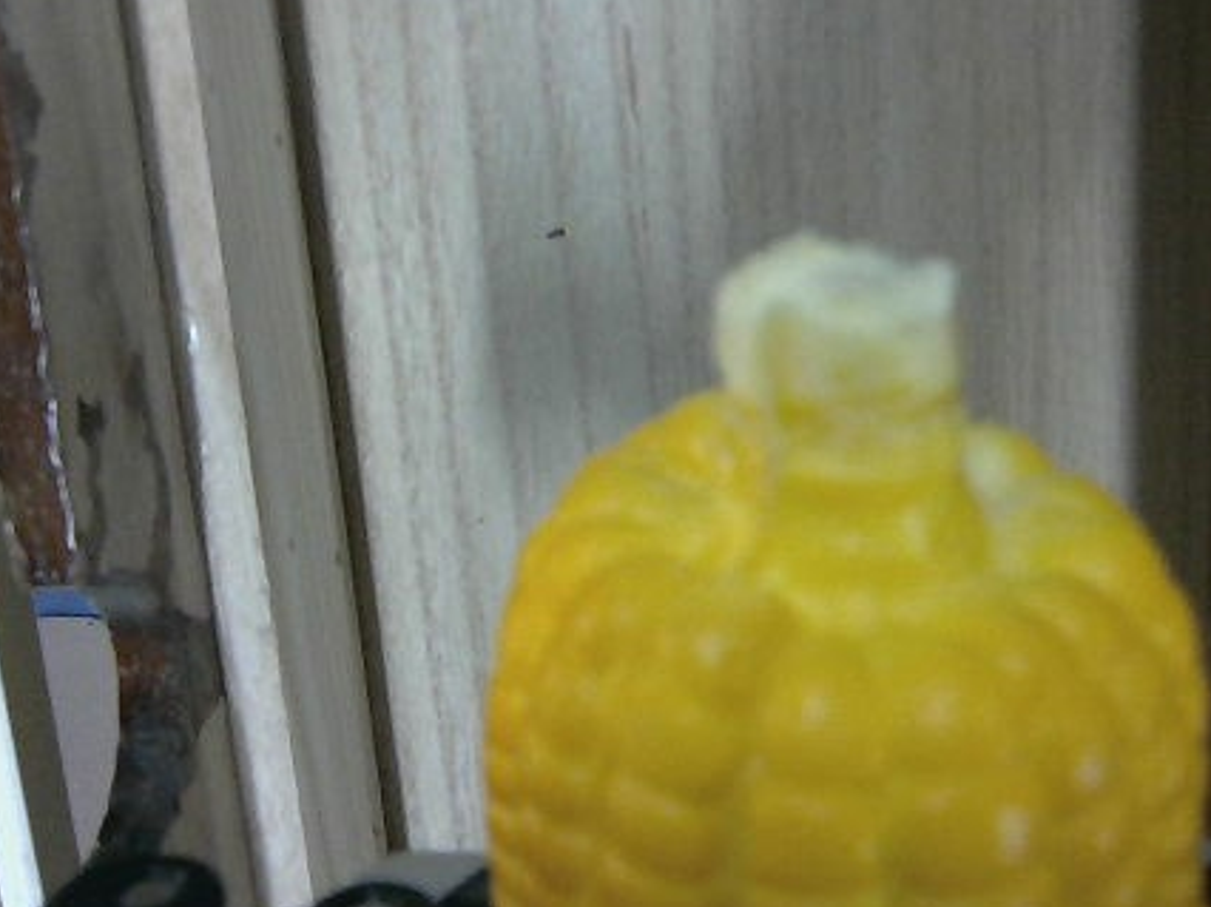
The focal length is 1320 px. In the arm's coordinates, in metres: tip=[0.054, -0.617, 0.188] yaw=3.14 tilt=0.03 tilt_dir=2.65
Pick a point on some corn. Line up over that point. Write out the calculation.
Corn: at (851, 692)
Where the gripper would land: (734, 569)
Gap right in the picture ≈ 0.002 m
Gap up in the picture ≈ 0.031 m (measured in the arm's xy plane; from this camera angle, the point appears below the landing spot)
Picture right, in the arm's axes = (cos(yaw), sin(yaw)) = (cos(3.14), sin(3.14)) = (-1.000, 0.002)
Picture up, in the arm's axes = (-sin(yaw), cos(yaw)) = (-0.002, -1.000)
Move = gap right × picture right + gap up × picture up = 0.002 × (-1.000, 0.002) + 0.031 × (-0.002, -1.000) = (-0.002, -0.031) m
Goal = tip + move = (0.054, -0.617) + (-0.002, -0.031) = (0.052, -0.648) m
Distance to move = √((-0.002)² + (-0.031)²) = 0.031 m
Lined up before the move (within 0.02 m)? 0.031 ≥ 0.02, so no
